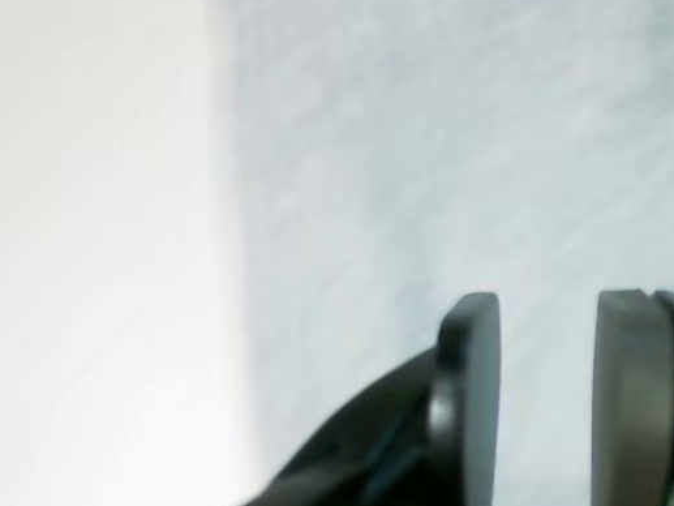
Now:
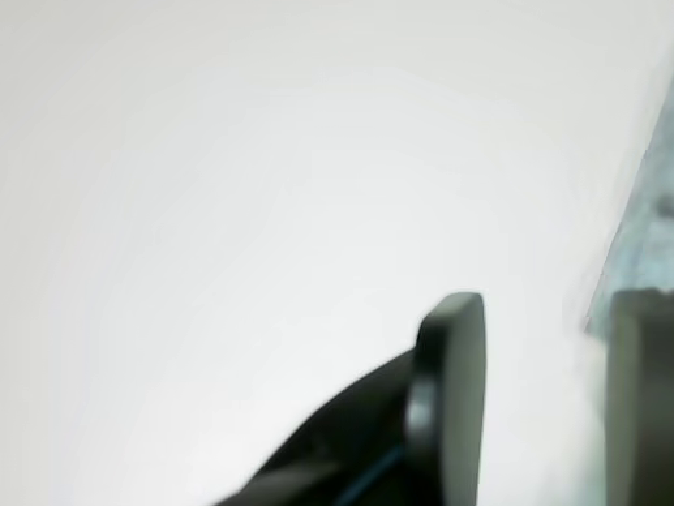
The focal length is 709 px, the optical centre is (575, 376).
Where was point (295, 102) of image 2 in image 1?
out of view
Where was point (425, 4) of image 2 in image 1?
out of view
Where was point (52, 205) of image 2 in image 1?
out of view
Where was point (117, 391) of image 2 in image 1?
out of view
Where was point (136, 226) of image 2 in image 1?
out of view
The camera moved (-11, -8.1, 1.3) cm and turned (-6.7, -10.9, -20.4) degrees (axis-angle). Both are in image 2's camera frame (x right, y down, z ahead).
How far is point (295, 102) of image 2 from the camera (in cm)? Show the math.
In image 1: out of view, so can't triangulate
Estimated depth ≈ 19.4 cm
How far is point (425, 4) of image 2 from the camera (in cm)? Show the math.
In image 1: out of view, so can't triangulate
Estimated depth ≈ 20.0 cm
